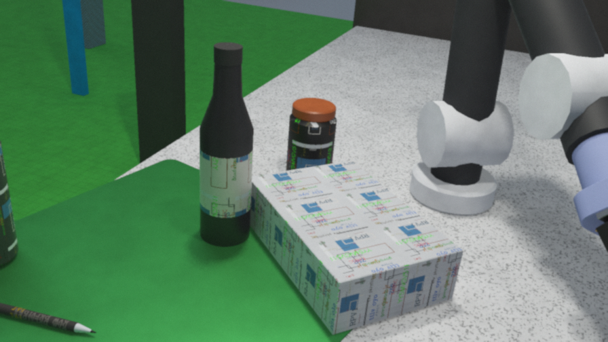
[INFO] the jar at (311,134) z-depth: 0.797 m.
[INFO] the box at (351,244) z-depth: 0.600 m.
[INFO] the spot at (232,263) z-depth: 0.662 m.
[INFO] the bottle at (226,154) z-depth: 0.636 m.
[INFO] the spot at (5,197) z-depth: 0.603 m.
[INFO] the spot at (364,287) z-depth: 0.561 m.
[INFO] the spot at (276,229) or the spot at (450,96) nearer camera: The spot at (276,229).
